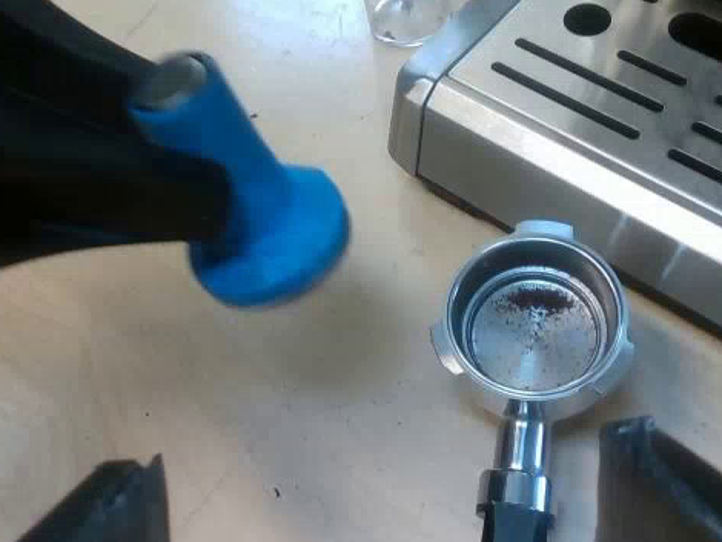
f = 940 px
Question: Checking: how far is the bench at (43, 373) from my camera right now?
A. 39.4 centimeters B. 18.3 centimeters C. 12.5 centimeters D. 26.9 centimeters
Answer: A.

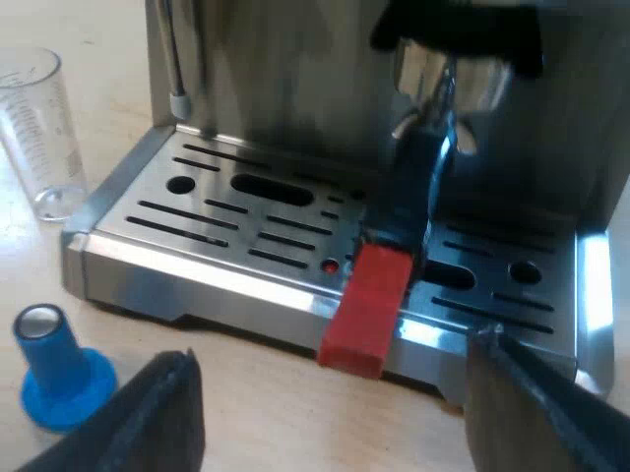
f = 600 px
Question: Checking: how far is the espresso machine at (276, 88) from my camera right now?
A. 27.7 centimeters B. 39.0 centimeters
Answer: B.

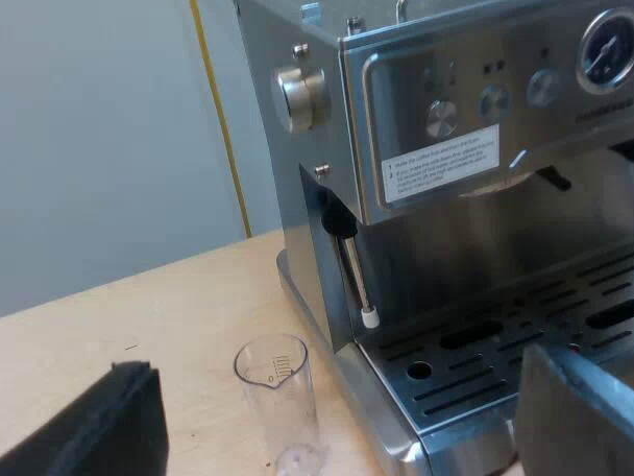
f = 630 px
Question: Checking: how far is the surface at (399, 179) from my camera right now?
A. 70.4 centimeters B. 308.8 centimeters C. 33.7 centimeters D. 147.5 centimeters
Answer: C.

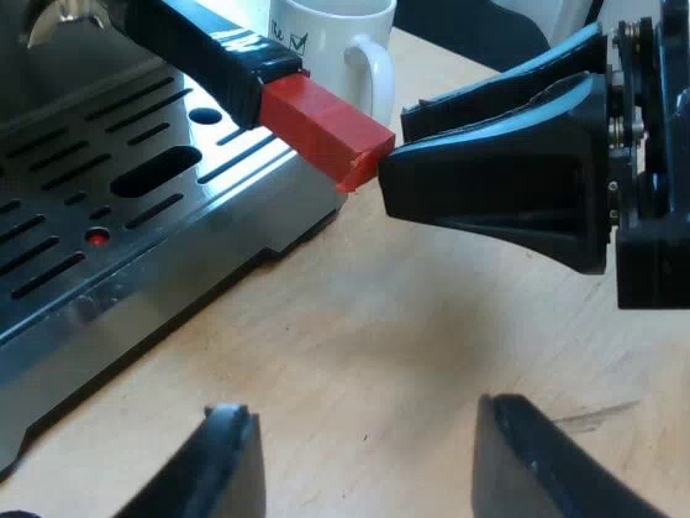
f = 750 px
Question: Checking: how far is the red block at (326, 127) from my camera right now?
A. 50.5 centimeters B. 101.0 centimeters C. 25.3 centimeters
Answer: C.

